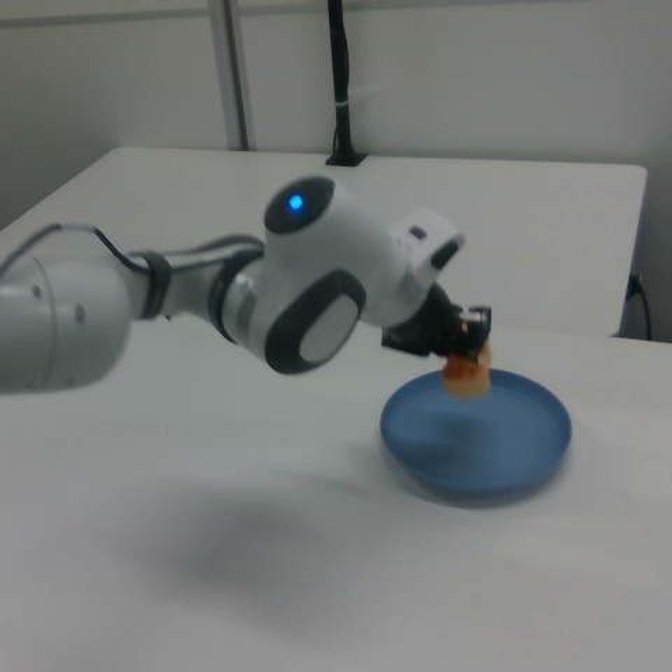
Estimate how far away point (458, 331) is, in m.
0.904
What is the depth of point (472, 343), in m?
0.923
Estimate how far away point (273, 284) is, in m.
0.757
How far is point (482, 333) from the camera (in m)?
0.897
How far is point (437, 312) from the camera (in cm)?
86.7
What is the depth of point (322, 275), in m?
0.754
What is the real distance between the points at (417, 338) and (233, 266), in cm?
21.3
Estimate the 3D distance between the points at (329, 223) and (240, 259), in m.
0.117
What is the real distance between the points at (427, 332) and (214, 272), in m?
0.231
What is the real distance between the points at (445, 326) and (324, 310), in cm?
21.0
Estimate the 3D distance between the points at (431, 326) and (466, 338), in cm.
9.6
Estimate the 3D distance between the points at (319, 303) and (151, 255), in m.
0.166
